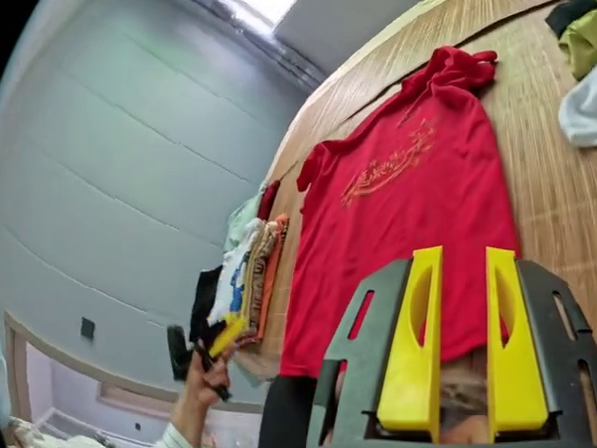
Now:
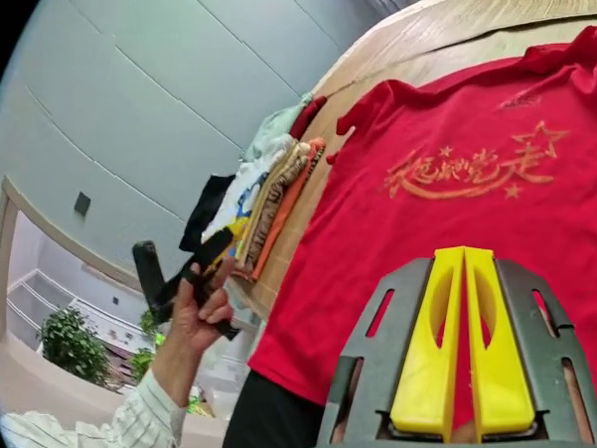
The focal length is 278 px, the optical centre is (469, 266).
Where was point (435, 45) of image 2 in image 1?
[352, 110]
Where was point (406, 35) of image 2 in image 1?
[329, 108]
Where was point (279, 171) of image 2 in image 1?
[258, 248]
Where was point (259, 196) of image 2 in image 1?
[247, 271]
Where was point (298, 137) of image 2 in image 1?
[265, 218]
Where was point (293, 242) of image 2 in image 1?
[283, 298]
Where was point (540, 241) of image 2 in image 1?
[429, 221]
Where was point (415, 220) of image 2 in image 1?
[358, 242]
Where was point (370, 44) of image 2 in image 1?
[302, 123]
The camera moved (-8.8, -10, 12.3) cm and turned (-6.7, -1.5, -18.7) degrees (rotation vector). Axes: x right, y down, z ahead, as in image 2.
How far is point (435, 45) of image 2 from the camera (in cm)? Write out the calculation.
Same point in image 1: (352, 110)
Lens distortion: too large to triangulate
Depth by eye ≈ 63.2 cm
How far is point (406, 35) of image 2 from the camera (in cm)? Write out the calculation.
Same point in image 1: (329, 108)
Lens distortion: too large to triangulate
Depth by eye ≈ 82.9 cm
